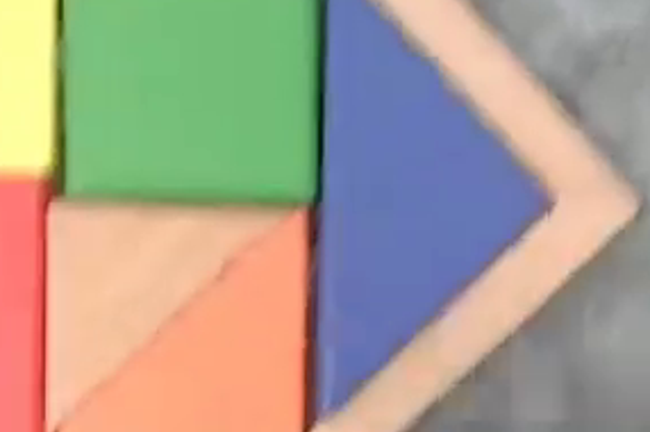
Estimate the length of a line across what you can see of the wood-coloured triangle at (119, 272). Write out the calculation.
Actual size ≈ 2.3 cm
Endpoints: (56, 203), (165, 322)
Apparent size = √((165 − 56)² + (322 − 203)²) = 161 px
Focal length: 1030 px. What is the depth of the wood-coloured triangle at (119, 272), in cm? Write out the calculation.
Depth = focal length × actual size ÷ apparent size = 1030 × 2.3 ÷ 161 = 14.7 cm
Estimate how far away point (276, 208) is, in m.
0.151
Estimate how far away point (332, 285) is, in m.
0.154
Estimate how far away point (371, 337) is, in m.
0.156
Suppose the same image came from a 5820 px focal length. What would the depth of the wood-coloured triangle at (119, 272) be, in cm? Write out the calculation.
Depth = focal length × actual size ÷ apparent size = 5820 × 2.3 ÷ 161 = 83.1 cm
